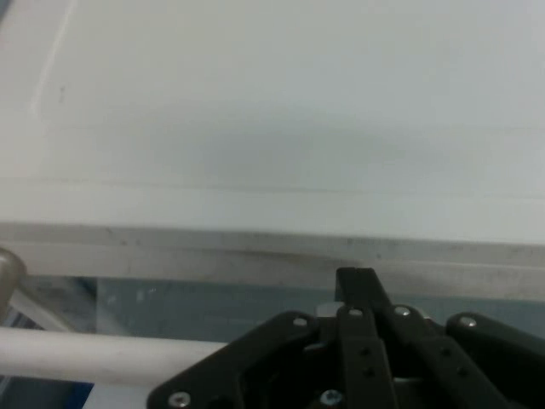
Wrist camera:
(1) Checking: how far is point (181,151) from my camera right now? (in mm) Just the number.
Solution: 222
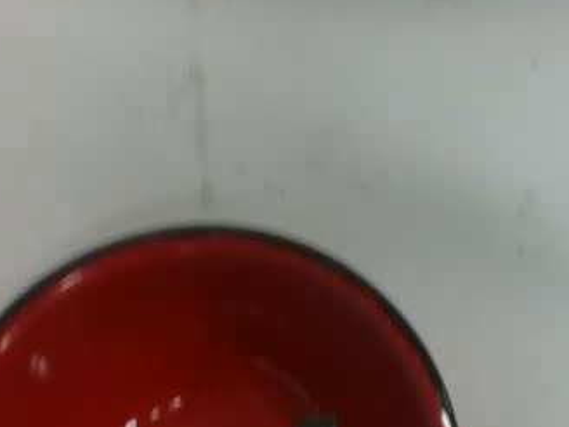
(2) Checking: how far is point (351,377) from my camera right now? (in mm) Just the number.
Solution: 326
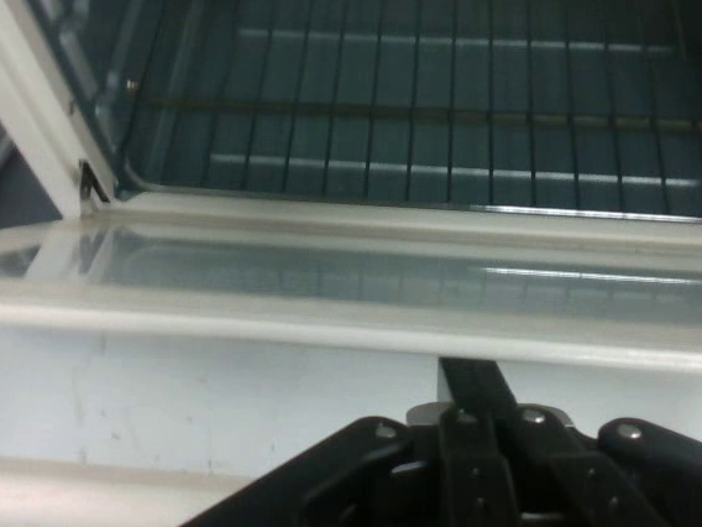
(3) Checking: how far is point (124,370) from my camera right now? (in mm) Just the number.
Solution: 402
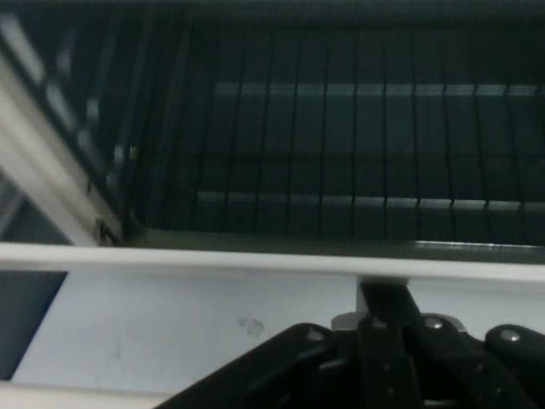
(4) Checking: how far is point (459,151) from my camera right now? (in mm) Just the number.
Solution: 480
